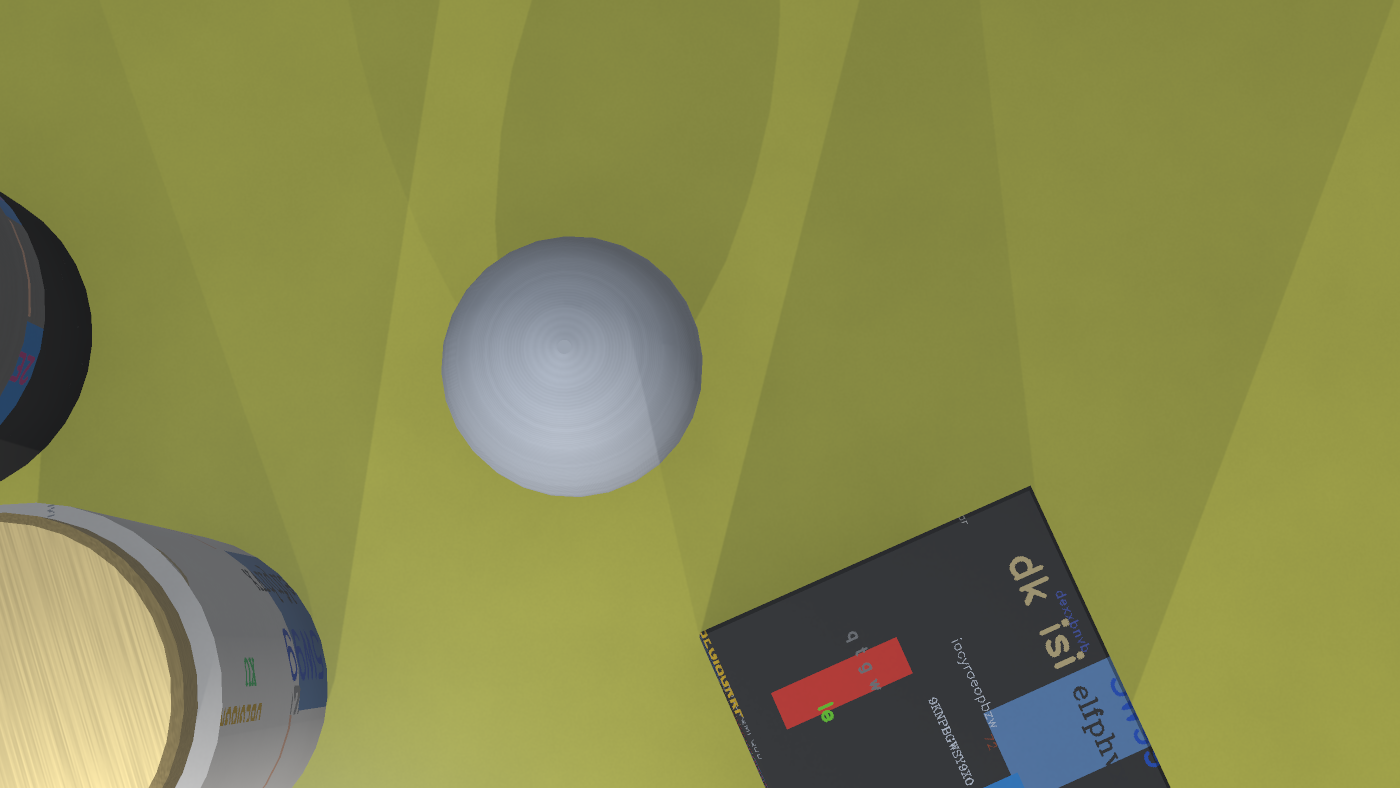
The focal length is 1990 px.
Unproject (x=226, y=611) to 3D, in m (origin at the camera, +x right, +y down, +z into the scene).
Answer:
(-0.103, 0.047, 0.434)

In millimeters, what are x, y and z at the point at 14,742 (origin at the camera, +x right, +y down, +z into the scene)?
(-134, 68, 390)

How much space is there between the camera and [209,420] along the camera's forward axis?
1.780 feet

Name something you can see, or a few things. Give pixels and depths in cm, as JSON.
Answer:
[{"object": "ball", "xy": [572, 366], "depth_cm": 47.8}]

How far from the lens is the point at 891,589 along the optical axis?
37.5cm

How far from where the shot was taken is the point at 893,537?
53.9cm

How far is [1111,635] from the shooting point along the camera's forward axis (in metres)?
0.535

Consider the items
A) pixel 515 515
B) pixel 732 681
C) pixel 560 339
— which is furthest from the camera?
pixel 515 515

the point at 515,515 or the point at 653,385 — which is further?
the point at 515,515

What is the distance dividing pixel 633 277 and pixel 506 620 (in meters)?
0.106

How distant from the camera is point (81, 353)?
0.537 meters

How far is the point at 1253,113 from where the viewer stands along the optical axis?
55.4cm

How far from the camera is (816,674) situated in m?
0.373

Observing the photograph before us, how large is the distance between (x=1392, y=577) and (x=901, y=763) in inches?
8.84

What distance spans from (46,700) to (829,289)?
24.3cm

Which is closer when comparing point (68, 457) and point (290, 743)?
point (290, 743)

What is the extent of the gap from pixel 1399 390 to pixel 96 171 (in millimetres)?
363

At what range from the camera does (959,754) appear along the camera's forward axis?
0.371 meters
